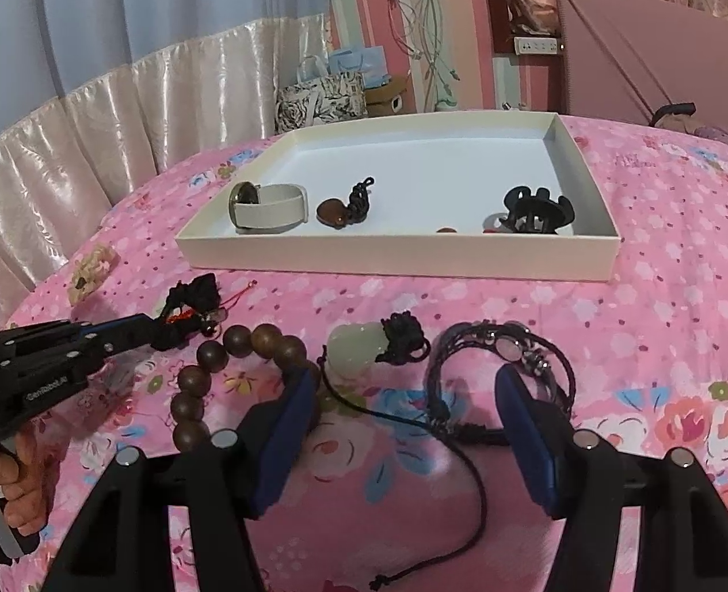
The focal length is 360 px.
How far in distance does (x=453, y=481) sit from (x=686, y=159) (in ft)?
1.30

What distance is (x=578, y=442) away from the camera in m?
0.07

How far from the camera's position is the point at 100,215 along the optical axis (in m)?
0.47

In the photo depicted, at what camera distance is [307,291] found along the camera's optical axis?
234mm

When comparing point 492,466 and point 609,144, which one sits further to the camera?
point 609,144

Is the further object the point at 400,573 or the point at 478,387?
the point at 478,387

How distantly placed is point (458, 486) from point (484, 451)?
0.062 ft

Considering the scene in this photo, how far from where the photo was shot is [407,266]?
0.710 feet

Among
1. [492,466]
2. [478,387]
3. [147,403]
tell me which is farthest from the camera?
[147,403]

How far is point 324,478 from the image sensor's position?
13.8 cm

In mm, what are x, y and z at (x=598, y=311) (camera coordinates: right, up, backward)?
(128, -10, -164)

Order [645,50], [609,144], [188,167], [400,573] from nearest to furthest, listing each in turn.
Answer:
[400,573] < [609,144] < [188,167] < [645,50]

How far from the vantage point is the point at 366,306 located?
0.693 feet

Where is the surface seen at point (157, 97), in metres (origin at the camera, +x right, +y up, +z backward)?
(-0.417, 0.372, -0.525)

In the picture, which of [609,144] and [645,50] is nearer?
[609,144]

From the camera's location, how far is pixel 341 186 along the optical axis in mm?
336

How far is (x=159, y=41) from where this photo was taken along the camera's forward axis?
456 millimetres

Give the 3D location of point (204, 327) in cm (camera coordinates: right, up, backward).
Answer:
(-10.8, -2.2, -22.1)

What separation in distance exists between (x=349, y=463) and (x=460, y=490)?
48mm

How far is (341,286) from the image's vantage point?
230mm

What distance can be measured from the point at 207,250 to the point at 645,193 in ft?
1.22

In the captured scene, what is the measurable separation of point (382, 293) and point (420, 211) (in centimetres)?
9.4

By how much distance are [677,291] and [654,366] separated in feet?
0.21
